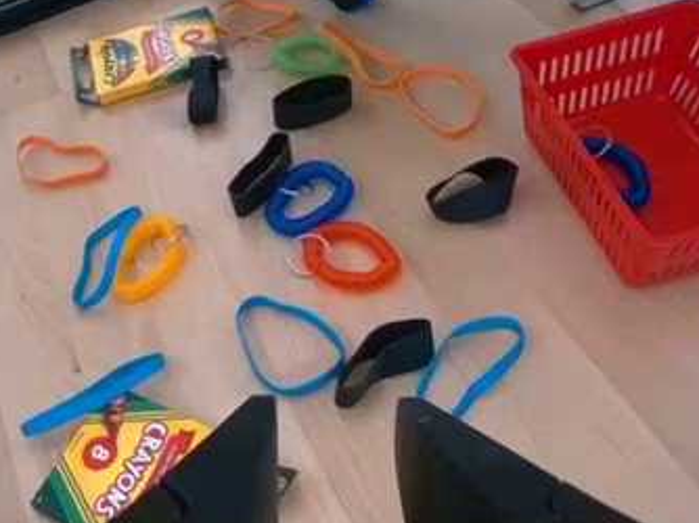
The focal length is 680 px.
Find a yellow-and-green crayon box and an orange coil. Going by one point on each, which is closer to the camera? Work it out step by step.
Yellow-and-green crayon box: at (128, 63), depth ≈ 50.6 cm
Orange coil: at (337, 231), depth ≈ 39.4 cm
Comparison: 39.4 < 50.6
Closer to the camera: orange coil
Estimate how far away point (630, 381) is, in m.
0.322
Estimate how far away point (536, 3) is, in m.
0.488
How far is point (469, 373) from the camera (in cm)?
33.7
